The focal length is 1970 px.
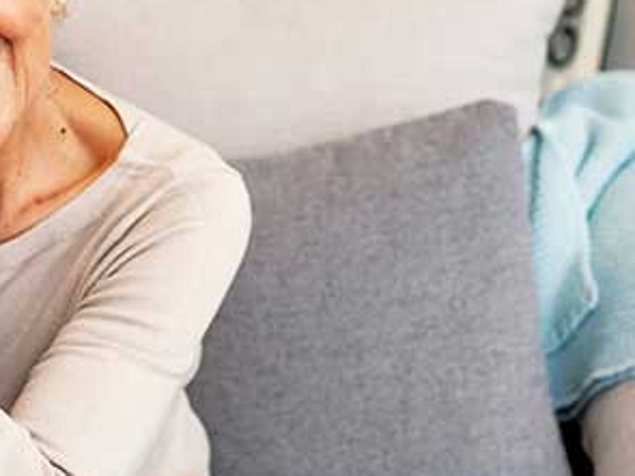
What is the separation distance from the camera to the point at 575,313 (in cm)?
192

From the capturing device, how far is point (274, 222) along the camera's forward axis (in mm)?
1825

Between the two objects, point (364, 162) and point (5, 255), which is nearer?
point (5, 255)

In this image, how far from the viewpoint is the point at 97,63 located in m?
1.96

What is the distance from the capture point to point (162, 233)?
1.49m

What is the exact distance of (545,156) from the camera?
6.51 ft

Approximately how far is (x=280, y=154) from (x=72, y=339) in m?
0.54

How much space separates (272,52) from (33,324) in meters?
0.54

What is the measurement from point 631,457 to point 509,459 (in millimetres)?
108

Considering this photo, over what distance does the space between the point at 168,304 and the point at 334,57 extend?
0.59m

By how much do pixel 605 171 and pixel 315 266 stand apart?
0.38 meters

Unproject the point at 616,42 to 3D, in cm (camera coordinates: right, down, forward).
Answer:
(53, -35, 355)

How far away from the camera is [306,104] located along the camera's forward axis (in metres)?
1.96

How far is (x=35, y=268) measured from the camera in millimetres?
1545

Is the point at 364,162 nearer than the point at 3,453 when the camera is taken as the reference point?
No

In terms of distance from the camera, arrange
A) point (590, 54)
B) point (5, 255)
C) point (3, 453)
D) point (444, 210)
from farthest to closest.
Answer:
point (590, 54)
point (444, 210)
point (5, 255)
point (3, 453)

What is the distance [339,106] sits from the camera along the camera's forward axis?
6.42 ft

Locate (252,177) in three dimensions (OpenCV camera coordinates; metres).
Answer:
(-0.06, -0.06, 1.86)

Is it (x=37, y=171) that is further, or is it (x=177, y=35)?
(x=177, y=35)

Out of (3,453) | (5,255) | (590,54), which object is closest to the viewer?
(3,453)

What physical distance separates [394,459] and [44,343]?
1.30ft

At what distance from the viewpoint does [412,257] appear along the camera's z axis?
1810mm

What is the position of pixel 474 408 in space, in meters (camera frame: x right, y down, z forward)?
(0.14, 0.15, 1.79)
